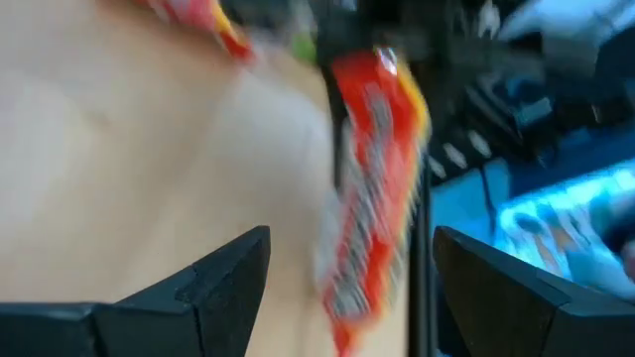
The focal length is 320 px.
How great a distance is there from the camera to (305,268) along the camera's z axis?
211mm

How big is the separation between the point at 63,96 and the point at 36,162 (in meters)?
0.04

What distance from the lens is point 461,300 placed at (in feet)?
0.29

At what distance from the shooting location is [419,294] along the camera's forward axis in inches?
10.34

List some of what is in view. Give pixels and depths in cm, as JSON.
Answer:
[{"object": "packet", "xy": [375, 188], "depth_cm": 13.6}]

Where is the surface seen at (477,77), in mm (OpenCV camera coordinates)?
(81, -54, 165)

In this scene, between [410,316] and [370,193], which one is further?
[410,316]

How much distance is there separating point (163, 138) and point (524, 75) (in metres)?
0.20

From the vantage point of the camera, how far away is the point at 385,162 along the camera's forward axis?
0.14 m

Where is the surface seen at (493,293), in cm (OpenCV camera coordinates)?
(4.0, 2.6, 7.4)

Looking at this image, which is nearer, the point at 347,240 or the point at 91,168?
the point at 347,240

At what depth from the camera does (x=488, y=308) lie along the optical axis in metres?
0.08

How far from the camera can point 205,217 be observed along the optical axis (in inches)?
7.31

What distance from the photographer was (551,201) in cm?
205.7

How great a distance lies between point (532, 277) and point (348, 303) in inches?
3.14

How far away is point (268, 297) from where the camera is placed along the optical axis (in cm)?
18.8

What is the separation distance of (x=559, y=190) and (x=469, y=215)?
0.61 meters

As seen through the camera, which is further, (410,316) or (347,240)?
(410,316)
